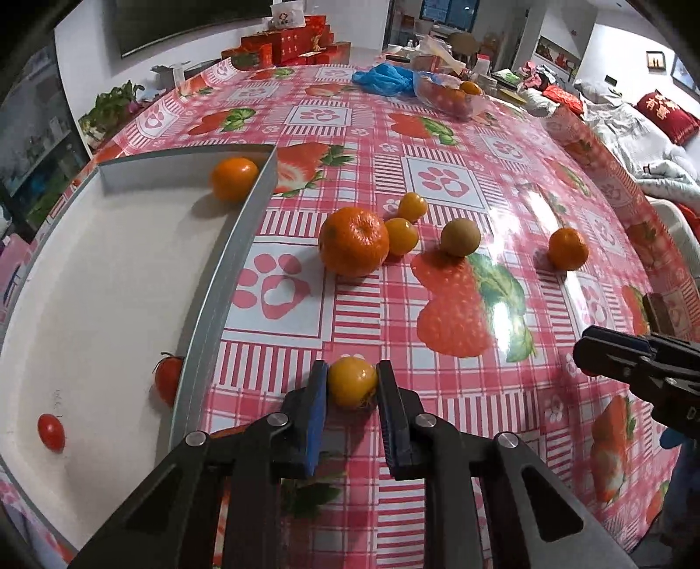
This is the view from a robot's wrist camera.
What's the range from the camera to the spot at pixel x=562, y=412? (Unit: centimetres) 12.4cm
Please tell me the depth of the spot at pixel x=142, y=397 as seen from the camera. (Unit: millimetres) 106mm
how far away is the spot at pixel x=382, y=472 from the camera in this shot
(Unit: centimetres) 10.8cm
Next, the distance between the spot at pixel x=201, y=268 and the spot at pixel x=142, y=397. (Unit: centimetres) 8.6cm
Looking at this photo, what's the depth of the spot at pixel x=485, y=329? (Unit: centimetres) 15.0cm
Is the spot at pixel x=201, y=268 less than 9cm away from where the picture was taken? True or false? False
